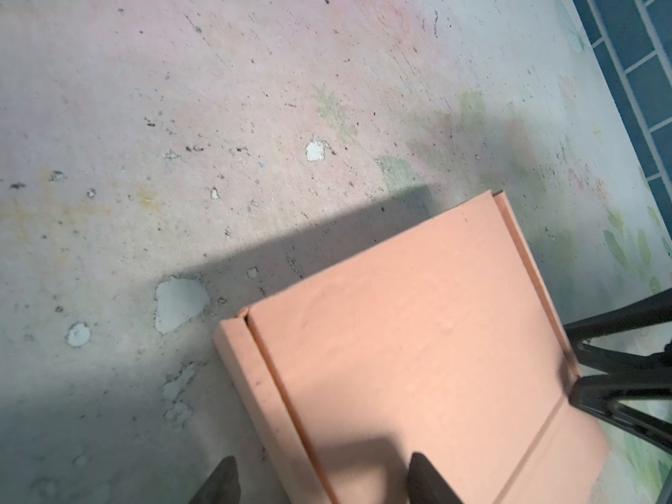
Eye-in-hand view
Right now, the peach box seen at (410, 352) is 4.8 centimeters from the gripper tips.
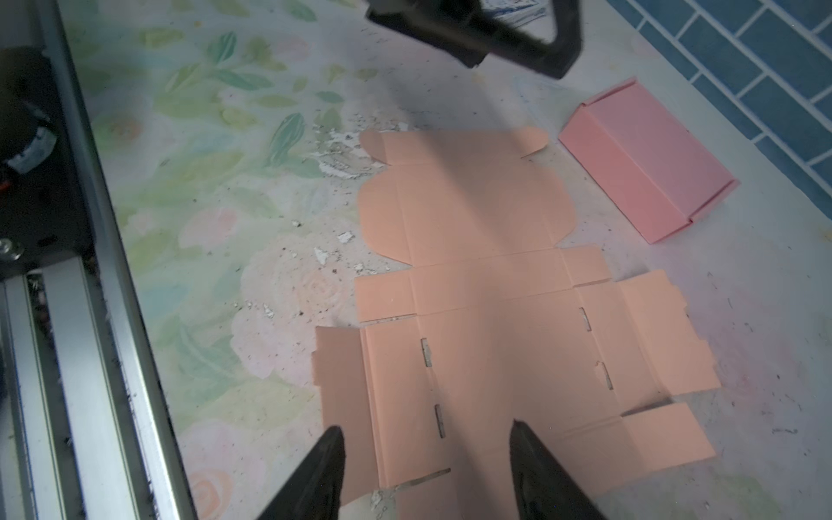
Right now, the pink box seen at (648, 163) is 33.3 centimeters from the gripper tips.
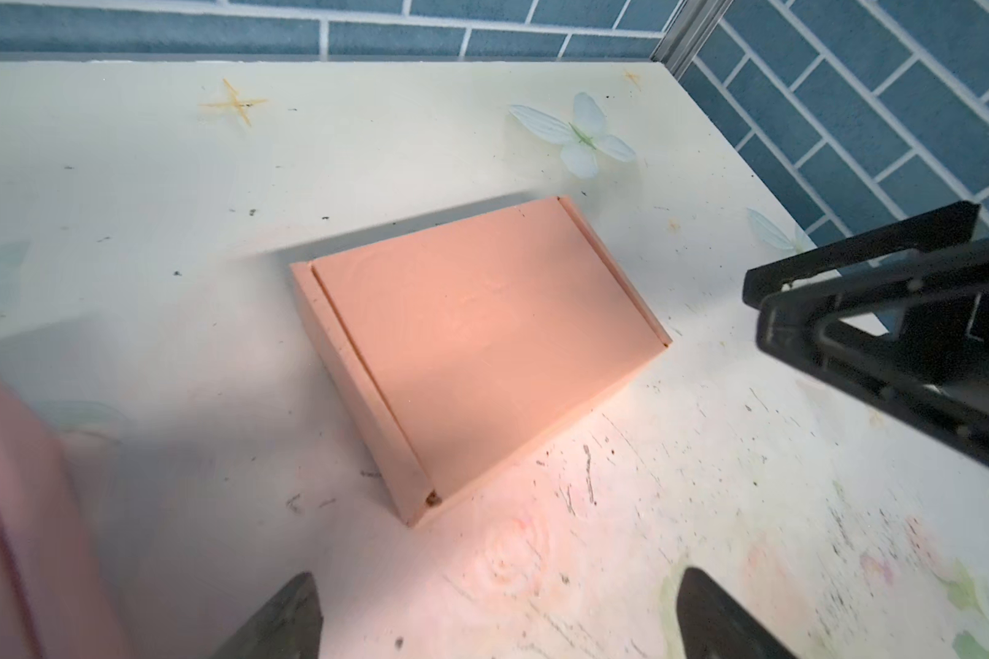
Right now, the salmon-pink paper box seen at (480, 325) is 10.6 centimeters from the gripper tips.
